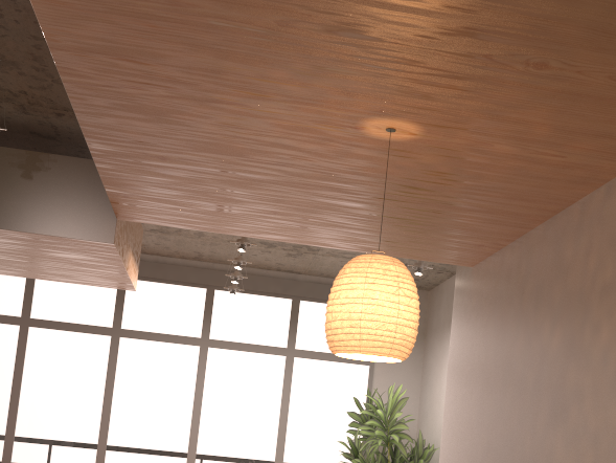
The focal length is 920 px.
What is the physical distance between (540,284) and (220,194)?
1969 millimetres

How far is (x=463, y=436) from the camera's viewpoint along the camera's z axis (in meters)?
6.39

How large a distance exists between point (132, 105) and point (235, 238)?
17.5 ft

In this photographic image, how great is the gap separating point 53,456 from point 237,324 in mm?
2580

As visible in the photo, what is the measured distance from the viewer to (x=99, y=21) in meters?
3.51

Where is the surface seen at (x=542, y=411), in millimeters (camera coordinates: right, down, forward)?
(1291, 980, 4953)

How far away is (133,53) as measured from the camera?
3.76 meters

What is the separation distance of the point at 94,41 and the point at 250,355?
754cm

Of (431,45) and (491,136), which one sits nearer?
(431,45)

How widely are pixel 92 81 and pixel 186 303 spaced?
23.1ft

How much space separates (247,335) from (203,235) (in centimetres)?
178

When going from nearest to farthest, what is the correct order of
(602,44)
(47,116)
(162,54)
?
(602,44) → (162,54) → (47,116)

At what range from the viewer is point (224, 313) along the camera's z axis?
1098 centimetres

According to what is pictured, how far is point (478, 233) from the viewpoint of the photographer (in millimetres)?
5842

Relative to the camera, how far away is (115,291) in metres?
10.9

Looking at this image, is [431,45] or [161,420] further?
[161,420]

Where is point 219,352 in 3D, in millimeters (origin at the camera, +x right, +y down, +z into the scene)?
(-1051, 1424, 10880)

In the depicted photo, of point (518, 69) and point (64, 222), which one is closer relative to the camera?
point (518, 69)

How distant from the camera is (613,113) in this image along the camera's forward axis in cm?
374

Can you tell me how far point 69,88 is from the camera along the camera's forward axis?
4.22 m

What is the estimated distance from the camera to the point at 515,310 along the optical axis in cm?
570

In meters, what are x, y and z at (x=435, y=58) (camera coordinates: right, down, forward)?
(0.47, -0.62, 3.45)

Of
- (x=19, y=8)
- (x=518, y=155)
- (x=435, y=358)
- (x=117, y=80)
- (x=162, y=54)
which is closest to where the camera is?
(x=162, y=54)
